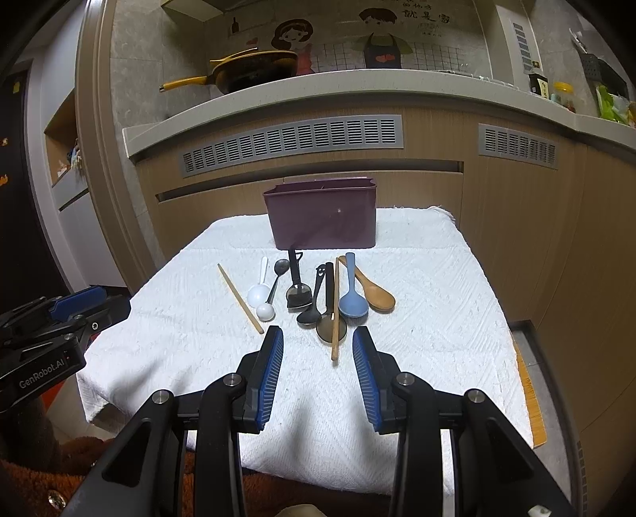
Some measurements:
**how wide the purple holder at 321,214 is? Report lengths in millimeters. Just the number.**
179

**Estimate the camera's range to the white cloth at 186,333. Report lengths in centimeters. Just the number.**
27.7

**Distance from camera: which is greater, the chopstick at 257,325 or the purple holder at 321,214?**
purple holder

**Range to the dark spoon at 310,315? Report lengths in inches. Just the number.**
11.2

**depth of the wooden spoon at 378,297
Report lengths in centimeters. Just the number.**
28.8

